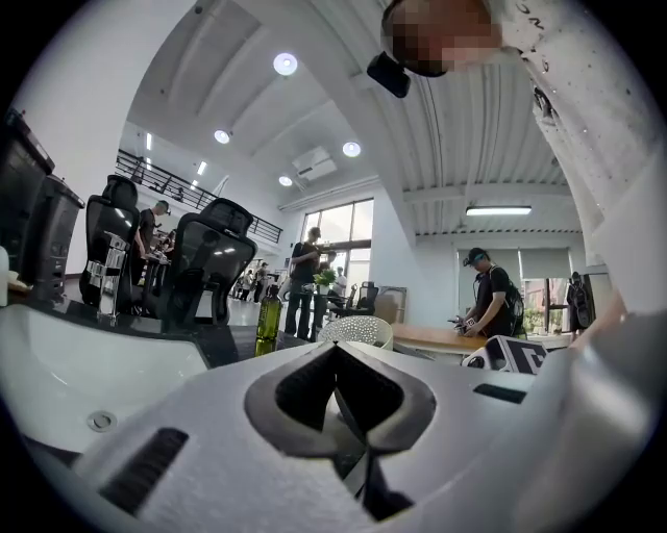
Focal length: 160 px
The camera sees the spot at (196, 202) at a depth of 412 centimetres.
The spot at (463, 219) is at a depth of 297 centimetres.
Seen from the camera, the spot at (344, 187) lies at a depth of 483 centimetres.
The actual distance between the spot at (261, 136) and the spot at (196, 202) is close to 308 centimetres.
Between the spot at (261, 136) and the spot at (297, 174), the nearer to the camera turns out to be the spot at (261, 136).
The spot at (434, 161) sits 182 centimetres from the camera.
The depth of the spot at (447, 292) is 350 centimetres.
